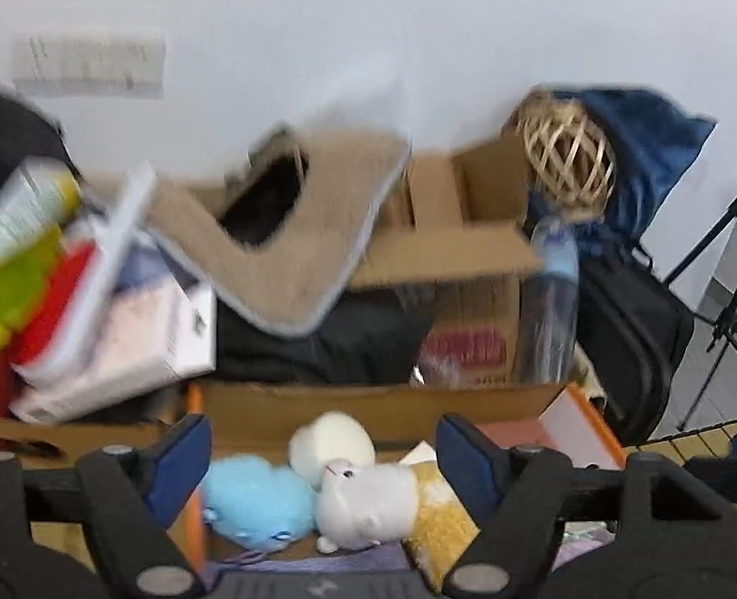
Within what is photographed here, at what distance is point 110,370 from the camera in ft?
1.058

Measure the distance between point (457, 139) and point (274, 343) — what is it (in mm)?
623

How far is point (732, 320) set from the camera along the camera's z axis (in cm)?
94.6

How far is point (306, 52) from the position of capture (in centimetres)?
78.2

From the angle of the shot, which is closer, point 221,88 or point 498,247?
point 498,247

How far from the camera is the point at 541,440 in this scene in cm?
44.5

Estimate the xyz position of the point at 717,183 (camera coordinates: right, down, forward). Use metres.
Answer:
(0.871, -0.280, 1.105)

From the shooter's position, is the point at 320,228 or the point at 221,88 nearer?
the point at 320,228

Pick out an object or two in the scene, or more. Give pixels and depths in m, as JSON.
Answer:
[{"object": "blue plush", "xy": [256, 504], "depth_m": 0.330}]

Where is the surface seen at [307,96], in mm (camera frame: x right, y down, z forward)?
(-95, -327, 819)

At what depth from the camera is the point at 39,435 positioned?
303 millimetres

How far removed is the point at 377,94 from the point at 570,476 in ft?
2.683

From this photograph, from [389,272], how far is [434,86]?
0.490 m

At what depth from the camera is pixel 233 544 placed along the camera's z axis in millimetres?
319

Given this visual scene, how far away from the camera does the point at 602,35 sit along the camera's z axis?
2.822 ft

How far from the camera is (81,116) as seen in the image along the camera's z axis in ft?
2.443

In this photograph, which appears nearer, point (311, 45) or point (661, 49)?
point (311, 45)

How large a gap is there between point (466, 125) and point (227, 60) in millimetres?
423
